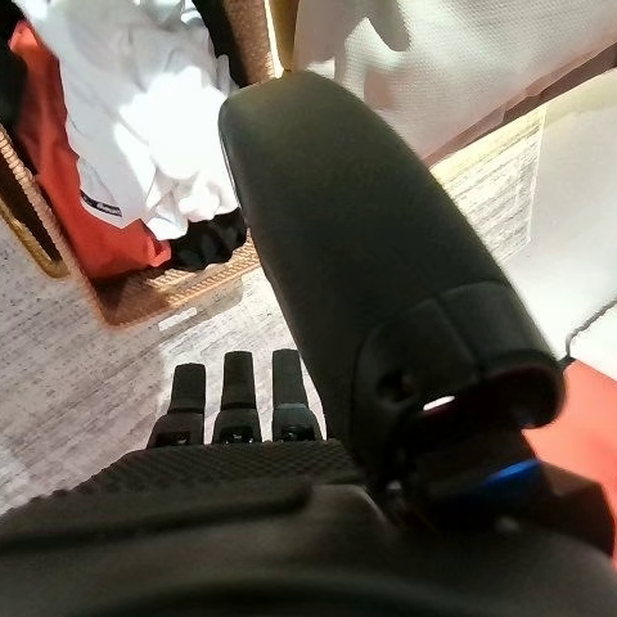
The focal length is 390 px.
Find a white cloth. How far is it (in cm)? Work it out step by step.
Position in the image: (148, 86)
Endpoints: (67, 128), (228, 75)
Apparent span = √((228 - 67)² + (128 - 75)²) = 169 px
Real span ≈ 19.4 cm
Depth = focal length · real span / apparent span = 390 · 19.4 / 169 = 44.8 cm
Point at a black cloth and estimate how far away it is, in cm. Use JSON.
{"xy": [208, 243], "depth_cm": 59.2}
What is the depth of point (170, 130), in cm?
44.9
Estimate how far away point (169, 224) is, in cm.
52.8
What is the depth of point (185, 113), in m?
0.450
